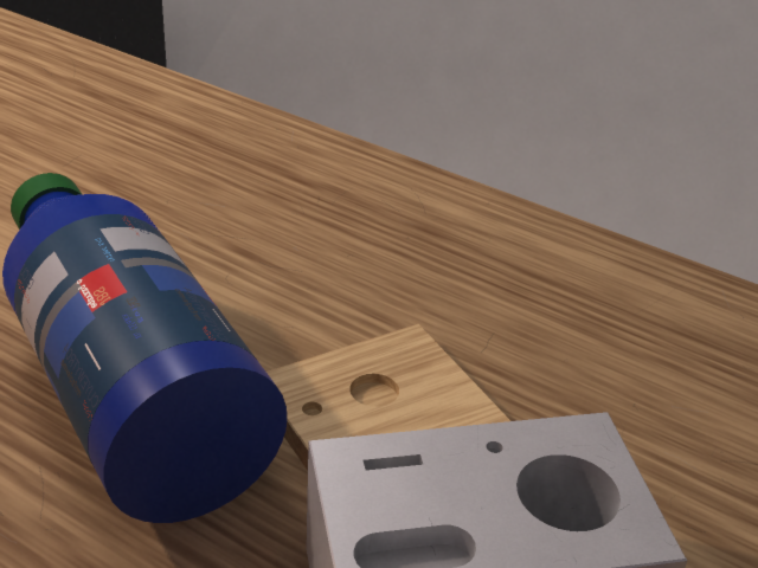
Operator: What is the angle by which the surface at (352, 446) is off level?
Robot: 0°.
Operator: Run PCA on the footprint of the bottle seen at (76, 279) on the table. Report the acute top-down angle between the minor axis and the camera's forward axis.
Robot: 59°.
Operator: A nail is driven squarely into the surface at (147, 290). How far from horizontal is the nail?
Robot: 85°.
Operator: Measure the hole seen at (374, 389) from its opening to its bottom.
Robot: 0.2 in.
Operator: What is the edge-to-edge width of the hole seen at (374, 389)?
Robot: 0.7 in.
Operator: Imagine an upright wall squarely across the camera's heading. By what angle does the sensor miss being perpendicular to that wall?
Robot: 54°.
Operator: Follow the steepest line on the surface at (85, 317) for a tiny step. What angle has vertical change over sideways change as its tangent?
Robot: 35°.
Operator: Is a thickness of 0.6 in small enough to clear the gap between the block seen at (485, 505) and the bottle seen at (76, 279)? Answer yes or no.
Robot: Yes.
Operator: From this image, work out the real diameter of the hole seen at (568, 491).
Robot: 1.2 in.
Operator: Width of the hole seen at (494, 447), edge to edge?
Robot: 0.2 in.
